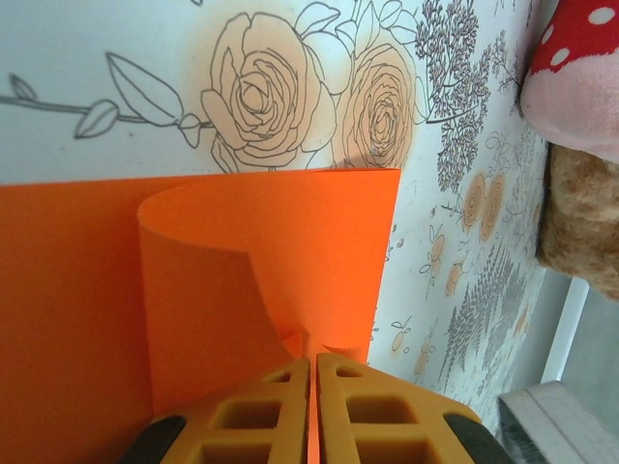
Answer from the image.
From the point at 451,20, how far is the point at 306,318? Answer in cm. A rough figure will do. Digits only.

10

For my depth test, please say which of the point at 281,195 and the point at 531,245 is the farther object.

point at 531,245

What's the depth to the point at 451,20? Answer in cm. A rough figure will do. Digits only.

12

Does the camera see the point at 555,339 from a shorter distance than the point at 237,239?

No

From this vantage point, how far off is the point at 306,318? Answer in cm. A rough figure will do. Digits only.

9

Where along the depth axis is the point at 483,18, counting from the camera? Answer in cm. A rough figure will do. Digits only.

14

